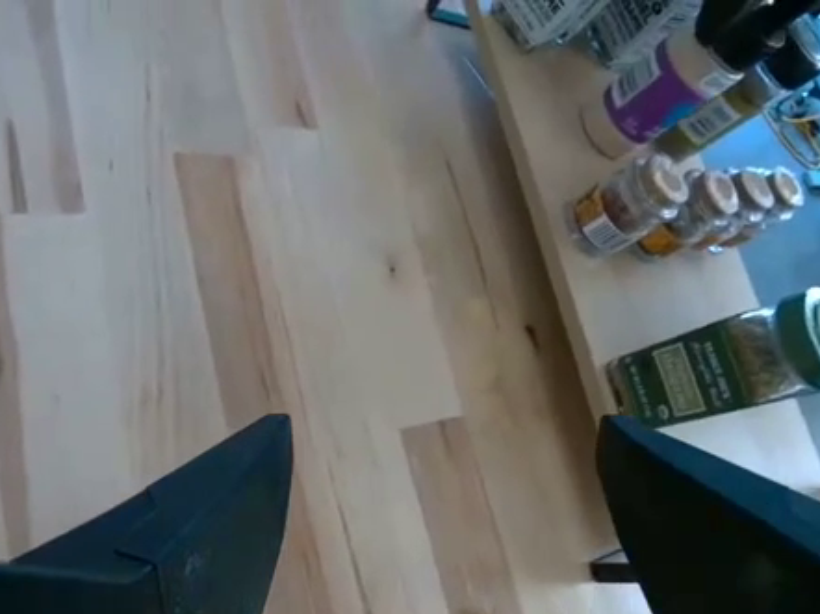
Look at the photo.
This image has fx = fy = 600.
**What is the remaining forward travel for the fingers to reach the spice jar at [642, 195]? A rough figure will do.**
9 in.

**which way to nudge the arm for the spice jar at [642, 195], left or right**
Right.

